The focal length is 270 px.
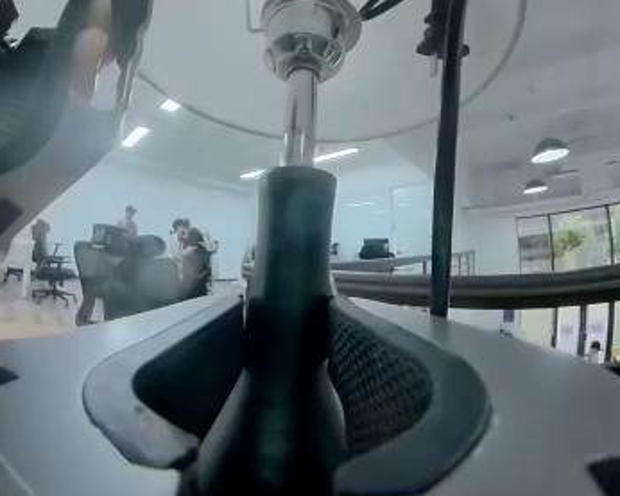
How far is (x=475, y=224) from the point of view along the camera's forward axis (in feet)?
22.974

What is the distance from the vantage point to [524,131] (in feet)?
13.046

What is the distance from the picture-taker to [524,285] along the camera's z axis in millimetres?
559

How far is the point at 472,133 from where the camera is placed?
14.879 feet

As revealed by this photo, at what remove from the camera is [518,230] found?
6577mm

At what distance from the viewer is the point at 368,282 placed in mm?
805

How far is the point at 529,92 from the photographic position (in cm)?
304.9

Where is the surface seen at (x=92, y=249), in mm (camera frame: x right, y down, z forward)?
(-1442, 97, 1540)

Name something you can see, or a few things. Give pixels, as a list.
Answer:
- black cord (450,85)

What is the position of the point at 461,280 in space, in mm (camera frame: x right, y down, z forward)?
(382, 96, 673)

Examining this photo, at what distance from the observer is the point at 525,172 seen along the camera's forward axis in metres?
5.252
